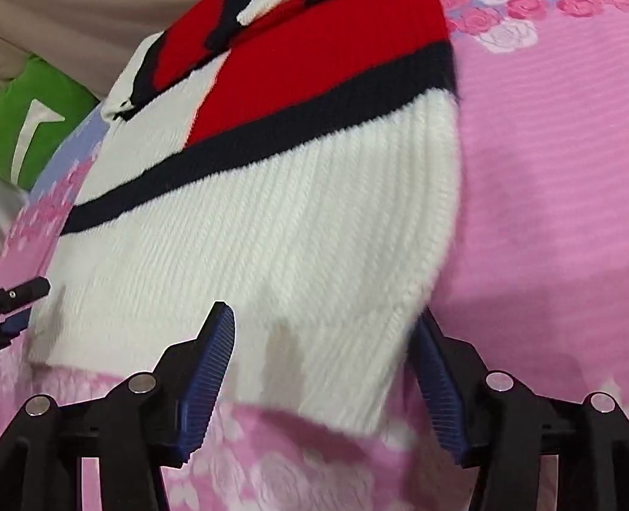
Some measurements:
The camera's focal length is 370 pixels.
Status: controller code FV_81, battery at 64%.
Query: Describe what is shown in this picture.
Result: A robot gripper with black fingers is positioned near the edge of a white, black and red knitted garment spread out on pink floral fabric.
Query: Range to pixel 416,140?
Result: approximately 6.0 inches
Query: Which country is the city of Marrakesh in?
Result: Marrakesh is in Morocco.
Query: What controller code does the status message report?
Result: FV_81
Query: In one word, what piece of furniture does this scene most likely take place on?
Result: Bed
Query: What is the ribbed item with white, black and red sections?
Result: It is a knitted garment that looks like a sweater.
